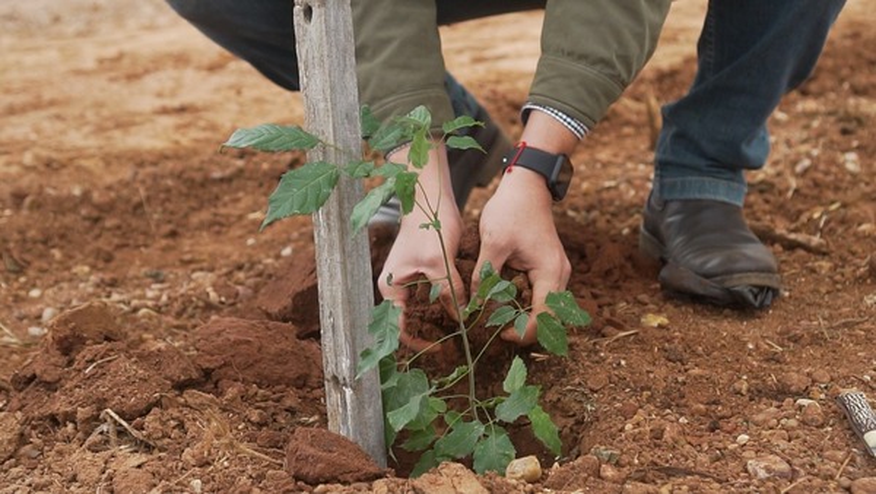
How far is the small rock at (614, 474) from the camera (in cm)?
157.3
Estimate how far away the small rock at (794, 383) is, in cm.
170.9
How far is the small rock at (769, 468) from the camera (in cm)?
156.7
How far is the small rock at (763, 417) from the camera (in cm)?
165.6
